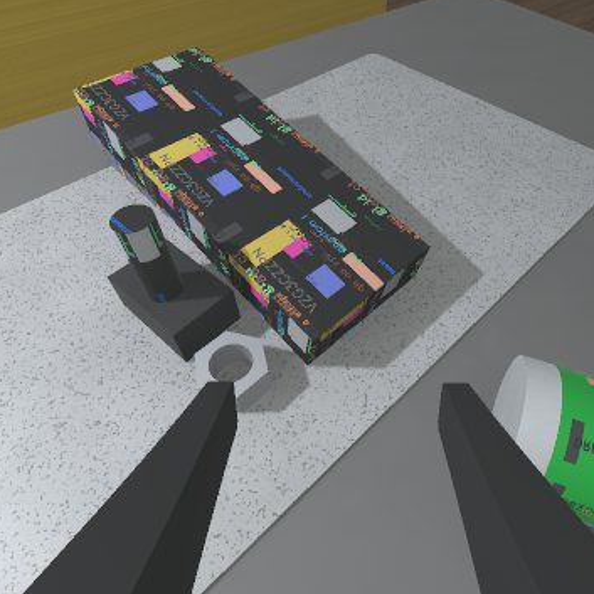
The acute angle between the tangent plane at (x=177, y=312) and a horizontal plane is 0°.
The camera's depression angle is 52°.
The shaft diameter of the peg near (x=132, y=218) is 1 inch.
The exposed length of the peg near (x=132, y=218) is 2 inches.
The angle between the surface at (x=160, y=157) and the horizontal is 11°.
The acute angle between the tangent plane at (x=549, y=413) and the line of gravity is 77°.
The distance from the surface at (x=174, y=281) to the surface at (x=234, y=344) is 2 inches.
